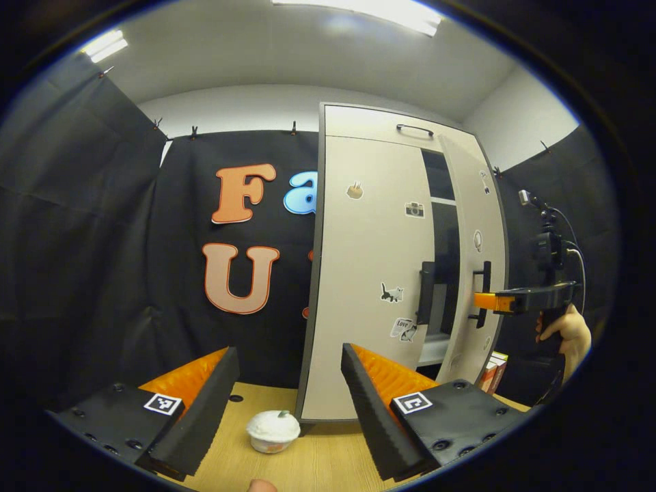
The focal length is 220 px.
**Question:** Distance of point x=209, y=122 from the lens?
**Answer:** About 58.2 in.

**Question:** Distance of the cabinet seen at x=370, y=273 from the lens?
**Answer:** About 17.6 in.

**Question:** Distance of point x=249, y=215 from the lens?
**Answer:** About 34.7 in.

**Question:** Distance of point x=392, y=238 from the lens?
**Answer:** About 18.1 in.

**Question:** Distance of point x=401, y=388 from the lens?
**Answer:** About 3.3 in.

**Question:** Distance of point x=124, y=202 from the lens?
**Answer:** About 21.9 in.

